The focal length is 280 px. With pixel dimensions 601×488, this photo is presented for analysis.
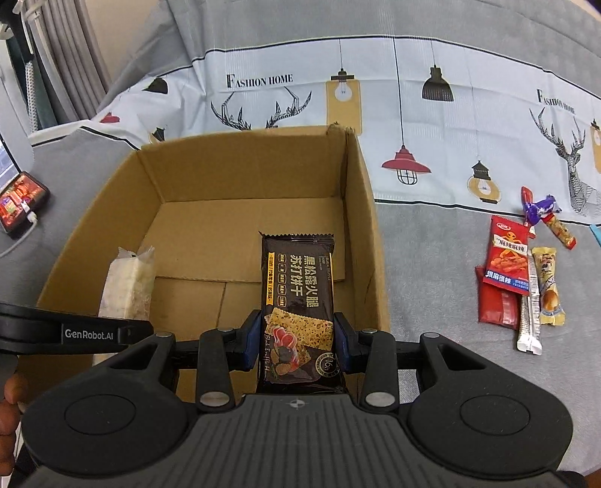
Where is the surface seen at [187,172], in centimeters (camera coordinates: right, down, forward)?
(-14.8, -10.7, 34.6)

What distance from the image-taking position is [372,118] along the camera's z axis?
426 mm

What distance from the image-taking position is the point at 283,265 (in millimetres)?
155

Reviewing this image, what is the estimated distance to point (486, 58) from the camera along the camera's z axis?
335 millimetres

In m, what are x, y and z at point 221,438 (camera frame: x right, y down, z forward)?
(-0.015, 0.036, 0.044)

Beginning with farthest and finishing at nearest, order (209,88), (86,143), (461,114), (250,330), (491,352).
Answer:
1. (209,88)
2. (461,114)
3. (86,143)
4. (491,352)
5. (250,330)

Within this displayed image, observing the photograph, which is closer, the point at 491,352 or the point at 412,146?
the point at 491,352

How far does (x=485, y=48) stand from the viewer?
1.079 ft

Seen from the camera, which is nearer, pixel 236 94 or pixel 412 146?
pixel 412 146

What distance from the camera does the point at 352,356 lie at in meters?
0.091

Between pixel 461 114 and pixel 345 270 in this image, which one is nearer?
pixel 345 270

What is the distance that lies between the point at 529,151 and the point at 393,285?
0.379 metres

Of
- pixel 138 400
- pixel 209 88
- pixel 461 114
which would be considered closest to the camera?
pixel 138 400

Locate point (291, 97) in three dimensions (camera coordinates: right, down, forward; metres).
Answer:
(-0.012, -0.276, 0.452)

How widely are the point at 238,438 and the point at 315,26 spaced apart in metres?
0.565

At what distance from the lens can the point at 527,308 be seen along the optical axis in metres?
0.242

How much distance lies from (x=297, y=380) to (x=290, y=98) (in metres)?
0.473

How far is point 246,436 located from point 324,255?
0.403ft

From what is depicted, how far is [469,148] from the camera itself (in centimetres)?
38.6

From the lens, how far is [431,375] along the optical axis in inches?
2.69

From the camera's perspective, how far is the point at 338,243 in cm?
31.1

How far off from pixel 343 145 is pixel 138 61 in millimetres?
549

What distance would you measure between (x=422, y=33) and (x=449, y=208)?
32.5cm
